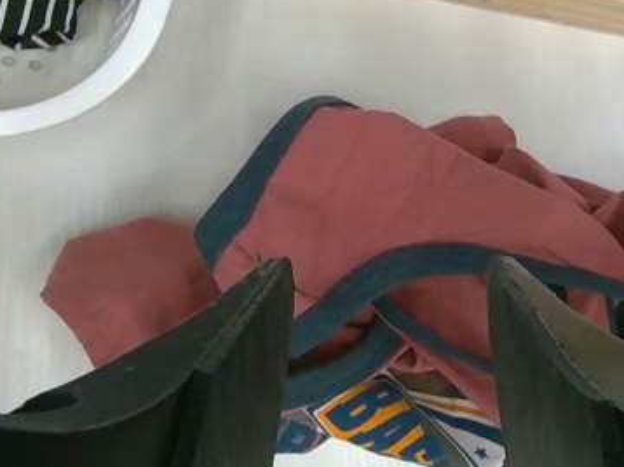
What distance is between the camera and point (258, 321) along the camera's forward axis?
115 millimetres

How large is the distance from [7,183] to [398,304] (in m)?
0.202

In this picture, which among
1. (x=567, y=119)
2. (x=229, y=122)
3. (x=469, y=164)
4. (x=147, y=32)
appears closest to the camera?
(x=147, y=32)

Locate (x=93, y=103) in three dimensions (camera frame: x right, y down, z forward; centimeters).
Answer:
(-8.7, -5.2, 28.0)

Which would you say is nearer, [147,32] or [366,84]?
[147,32]

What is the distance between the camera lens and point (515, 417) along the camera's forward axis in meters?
0.115

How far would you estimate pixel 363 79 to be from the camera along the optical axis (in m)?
0.401

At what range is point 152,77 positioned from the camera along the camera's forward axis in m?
0.370

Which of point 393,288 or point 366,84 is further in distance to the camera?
point 366,84

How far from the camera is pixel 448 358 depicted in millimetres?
336

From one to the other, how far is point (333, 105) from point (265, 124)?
7.7 centimetres

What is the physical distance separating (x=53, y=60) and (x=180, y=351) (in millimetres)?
297

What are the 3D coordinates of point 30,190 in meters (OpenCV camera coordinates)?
(-0.140, -0.022, 0.355)

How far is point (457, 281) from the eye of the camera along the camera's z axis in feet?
1.101

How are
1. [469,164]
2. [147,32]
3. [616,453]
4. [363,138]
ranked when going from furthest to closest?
[469,164] → [363,138] → [147,32] → [616,453]

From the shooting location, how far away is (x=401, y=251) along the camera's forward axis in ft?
1.052

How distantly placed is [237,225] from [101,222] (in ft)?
0.334

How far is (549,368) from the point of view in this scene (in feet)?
0.289

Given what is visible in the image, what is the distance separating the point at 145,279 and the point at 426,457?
0.156m

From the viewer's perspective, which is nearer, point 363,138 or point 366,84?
point 363,138

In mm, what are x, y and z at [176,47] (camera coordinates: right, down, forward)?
(-73, -101, 374)

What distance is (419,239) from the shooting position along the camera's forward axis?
12.77 inches
